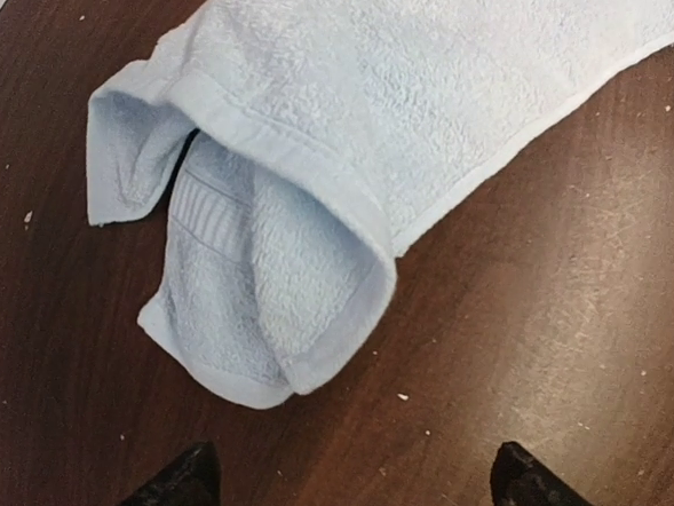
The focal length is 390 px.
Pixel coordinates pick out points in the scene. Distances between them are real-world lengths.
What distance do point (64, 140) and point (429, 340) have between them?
230 millimetres

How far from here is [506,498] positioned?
0.076m

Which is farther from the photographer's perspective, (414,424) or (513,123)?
(414,424)

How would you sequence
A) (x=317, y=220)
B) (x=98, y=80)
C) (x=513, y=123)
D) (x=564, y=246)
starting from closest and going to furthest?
(x=317, y=220) < (x=513, y=123) < (x=564, y=246) < (x=98, y=80)

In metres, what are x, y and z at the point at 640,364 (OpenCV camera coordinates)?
(0.157, 0.056, 0.151)

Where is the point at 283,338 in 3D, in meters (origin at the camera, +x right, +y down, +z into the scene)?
(-0.018, 0.029, 0.127)

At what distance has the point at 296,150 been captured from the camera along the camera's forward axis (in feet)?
0.345

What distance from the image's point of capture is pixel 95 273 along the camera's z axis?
0.178 meters

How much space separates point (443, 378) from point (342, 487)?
0.072 m

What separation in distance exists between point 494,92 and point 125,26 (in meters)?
0.213

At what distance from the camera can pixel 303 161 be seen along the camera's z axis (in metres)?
0.104

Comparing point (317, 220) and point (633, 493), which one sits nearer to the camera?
point (317, 220)

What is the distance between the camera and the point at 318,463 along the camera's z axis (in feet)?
0.533

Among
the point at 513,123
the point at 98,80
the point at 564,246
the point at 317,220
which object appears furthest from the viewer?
the point at 98,80

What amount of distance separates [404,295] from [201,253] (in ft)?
0.283

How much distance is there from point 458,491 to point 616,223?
6.06 inches

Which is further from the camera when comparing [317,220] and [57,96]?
[57,96]

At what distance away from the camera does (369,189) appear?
0.353ft

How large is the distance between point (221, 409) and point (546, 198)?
183mm

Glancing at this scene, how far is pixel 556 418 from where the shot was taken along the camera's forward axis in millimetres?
154

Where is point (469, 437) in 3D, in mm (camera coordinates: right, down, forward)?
(61, 85, 157)

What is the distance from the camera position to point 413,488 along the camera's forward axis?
0.158m

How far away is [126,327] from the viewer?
0.174 m
